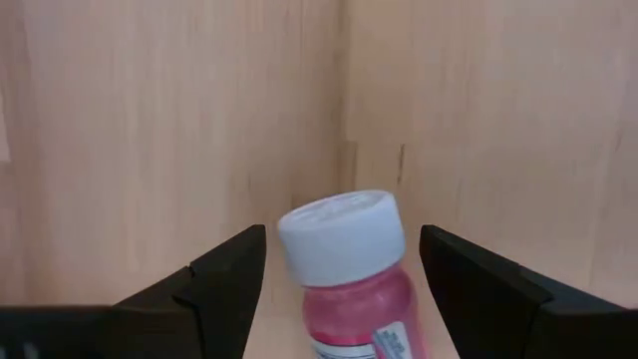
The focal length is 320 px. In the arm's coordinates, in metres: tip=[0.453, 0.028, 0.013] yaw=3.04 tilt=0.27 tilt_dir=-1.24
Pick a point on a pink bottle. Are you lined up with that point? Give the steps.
Pink bottle: pixel (355, 264)
Spot straight below the gripper: (347, 237)
Gap right in the image ~ 0.002 m
Gap up in the image ~ -0.003 m
Image right, in the arm's axes = (cos(yaw), sin(yaw)) = (cos(3.04), sin(3.04)) = (-0.995, 0.101)
Image up, in the arm's axes = (-sin(yaw), cos(yaw)) = (-0.101, -0.995)
Move = gap right * image right + gap up * image up = 0.002 * (-0.995, 0.101) + (-0.003) * (-0.101, -0.995) = (-0.002, 0.003) m
Goal = tip + move = (0.453, 0.028) + (-0.002, 0.003) = (0.451, 0.031) m
Distance to move = sqrt((-0.002)**2 + 0.003**2) = 0.004 m
Lined up (within 0.02 m)? 0.004 < 0.02, so yes
